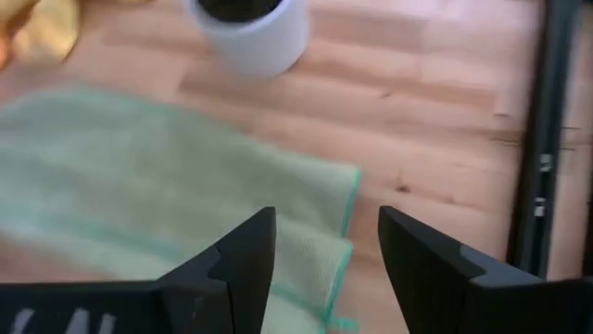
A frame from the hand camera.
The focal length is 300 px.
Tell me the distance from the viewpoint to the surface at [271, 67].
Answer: 29.1 cm
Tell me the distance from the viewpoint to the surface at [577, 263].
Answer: 23.5 cm
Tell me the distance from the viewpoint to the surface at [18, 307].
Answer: 3.5 cm
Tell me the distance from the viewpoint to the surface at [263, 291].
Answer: 8.6 cm
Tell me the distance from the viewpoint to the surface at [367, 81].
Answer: 29.1 cm
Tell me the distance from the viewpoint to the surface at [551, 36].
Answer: 26.2 cm
